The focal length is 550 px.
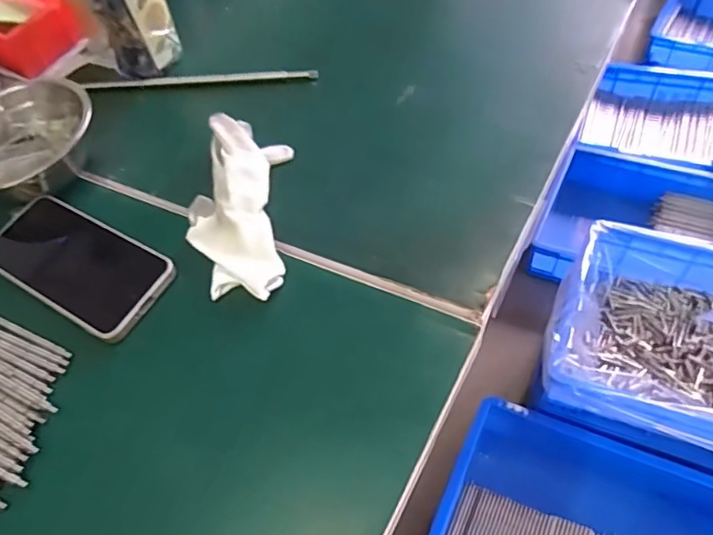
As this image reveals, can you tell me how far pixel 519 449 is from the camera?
877 mm

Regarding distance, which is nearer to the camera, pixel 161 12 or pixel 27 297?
pixel 27 297

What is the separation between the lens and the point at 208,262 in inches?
15.78

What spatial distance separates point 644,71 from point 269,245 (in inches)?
50.44

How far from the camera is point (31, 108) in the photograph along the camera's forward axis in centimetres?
47.4

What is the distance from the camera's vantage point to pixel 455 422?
1.061 m

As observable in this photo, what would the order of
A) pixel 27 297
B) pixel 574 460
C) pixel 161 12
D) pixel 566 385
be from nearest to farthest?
pixel 27 297 → pixel 161 12 → pixel 566 385 → pixel 574 460

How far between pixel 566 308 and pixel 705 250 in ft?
0.761

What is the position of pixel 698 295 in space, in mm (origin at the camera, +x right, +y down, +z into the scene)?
(531, 52, 899)

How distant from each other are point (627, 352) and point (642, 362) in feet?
0.086

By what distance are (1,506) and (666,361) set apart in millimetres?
863

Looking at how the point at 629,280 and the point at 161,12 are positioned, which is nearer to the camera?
the point at 161,12

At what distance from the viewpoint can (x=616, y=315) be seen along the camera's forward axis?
2.977 feet

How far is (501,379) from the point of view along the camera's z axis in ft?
3.720

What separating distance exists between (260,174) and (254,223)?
0.171 feet

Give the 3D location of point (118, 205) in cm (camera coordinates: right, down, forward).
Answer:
(-20.3, -4.9, 46.1)

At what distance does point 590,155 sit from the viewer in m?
1.231

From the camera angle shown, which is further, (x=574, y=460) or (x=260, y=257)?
(x=574, y=460)

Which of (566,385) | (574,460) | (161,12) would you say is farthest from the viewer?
(574,460)

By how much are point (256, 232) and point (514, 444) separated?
64.9 centimetres

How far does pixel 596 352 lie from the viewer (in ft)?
2.847

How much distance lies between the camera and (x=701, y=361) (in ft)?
2.740

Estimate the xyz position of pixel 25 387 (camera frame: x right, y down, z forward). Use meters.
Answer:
(-0.225, 0.083, 0.355)
